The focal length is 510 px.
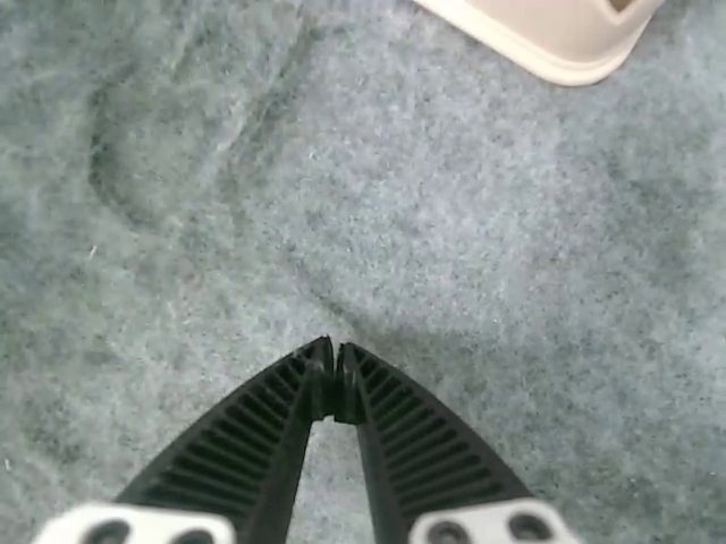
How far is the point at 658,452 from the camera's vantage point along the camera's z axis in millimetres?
140

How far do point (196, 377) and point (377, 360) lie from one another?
53 millimetres

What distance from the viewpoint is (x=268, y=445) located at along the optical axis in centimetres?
9.4

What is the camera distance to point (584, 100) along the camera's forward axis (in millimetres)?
146

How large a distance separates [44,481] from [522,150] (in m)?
0.16

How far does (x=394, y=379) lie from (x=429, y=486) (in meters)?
0.03

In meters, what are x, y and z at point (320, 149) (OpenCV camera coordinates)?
(-0.010, -0.033, 0.145)

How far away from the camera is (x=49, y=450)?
13.6cm

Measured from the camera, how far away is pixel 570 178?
14.5 centimetres

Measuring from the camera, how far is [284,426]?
99mm

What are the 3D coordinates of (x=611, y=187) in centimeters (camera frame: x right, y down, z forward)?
(7.2, -2.2, 14.5)

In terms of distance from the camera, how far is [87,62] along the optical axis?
14.6cm

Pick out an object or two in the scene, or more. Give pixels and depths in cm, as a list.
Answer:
- basket [556,34]: 13.4 cm

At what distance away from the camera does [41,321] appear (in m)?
0.14

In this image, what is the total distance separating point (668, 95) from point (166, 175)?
14.3 cm
